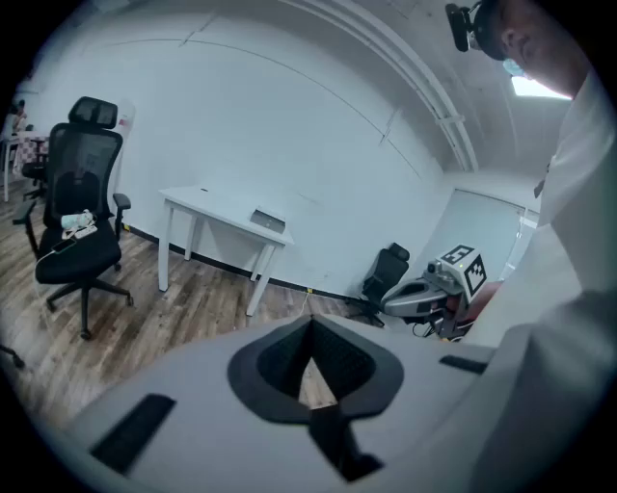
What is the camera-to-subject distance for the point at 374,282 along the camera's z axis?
5.588 feet

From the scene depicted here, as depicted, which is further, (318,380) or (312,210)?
(312,210)

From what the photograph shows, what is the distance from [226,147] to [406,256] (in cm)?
242.1

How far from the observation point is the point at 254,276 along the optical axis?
149.3 centimetres

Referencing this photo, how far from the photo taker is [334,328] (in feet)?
0.283

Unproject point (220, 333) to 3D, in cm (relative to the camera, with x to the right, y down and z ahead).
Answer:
(-61.3, 61.6, 83.1)

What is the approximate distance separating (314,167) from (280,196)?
1.401 ft

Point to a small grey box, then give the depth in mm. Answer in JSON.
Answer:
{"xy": [267, 220], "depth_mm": 897}

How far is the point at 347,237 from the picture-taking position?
1.655 meters

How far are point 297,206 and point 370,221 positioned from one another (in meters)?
0.901

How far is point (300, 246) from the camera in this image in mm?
1544

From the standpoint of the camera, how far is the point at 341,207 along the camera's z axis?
1485 millimetres

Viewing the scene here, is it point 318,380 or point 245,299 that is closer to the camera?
point 318,380

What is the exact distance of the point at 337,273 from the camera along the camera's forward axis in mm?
1853

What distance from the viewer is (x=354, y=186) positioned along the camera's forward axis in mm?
1424

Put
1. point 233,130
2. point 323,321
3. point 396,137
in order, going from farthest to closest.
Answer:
point 396,137 > point 233,130 > point 323,321

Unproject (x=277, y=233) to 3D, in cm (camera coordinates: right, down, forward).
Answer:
(-19.8, -7.7, 90.4)

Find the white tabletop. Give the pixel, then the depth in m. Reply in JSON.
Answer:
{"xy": [208, 204], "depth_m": 0.762}

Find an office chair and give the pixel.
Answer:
(82, 206)

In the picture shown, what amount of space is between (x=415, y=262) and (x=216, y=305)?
2.596 meters
